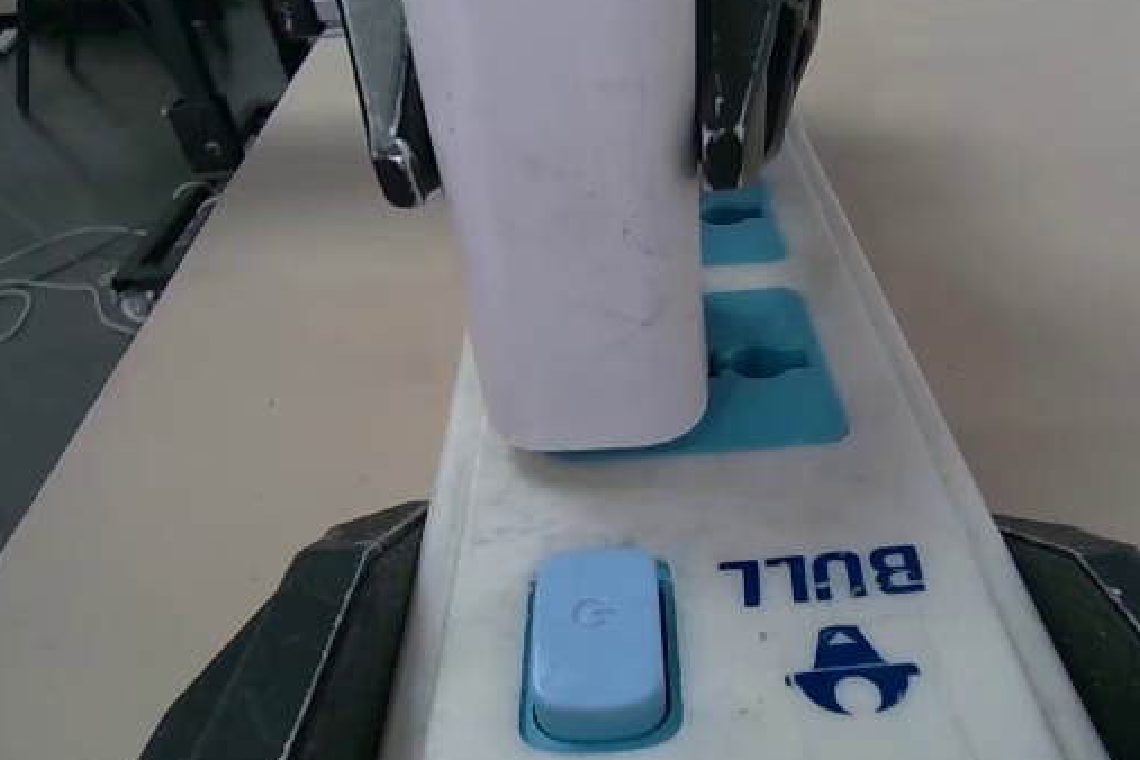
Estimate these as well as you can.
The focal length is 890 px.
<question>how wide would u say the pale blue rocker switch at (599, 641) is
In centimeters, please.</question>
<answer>approx. 1.1 centimeters</answer>
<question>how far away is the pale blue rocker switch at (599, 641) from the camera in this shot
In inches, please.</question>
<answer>approx. 2.8 inches</answer>
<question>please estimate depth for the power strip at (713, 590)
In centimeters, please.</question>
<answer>approx. 7.8 centimeters</answer>
